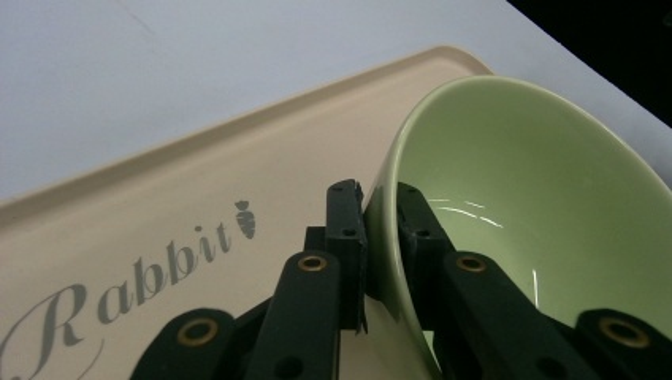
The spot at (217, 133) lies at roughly 0.17 m from the camera.
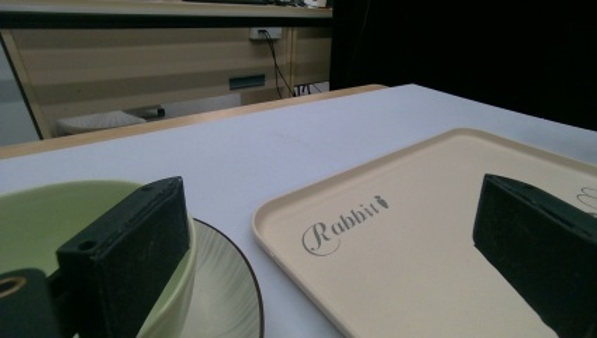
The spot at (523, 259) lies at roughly 0.07 m from the camera.
